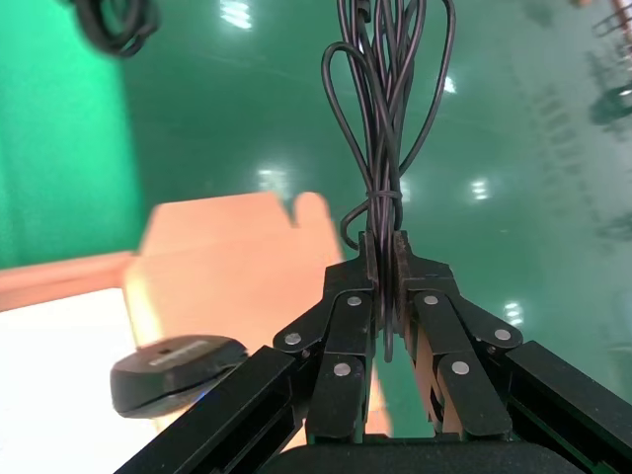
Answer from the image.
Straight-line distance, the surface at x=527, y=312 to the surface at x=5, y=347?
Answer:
about 96.6 cm
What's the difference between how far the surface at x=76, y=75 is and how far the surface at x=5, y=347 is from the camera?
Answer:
about 10.6 cm
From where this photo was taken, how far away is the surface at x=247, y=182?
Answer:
about 57.9 cm
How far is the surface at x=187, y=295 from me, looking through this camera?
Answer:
about 42.4 cm
